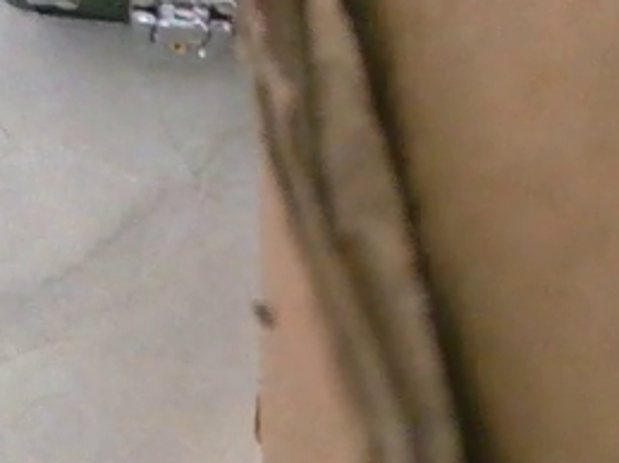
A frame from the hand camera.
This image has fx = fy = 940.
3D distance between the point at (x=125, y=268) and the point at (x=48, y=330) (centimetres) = 3
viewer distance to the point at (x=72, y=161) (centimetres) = 27
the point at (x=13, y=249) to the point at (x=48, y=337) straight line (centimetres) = 3
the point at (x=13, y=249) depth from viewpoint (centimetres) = 27
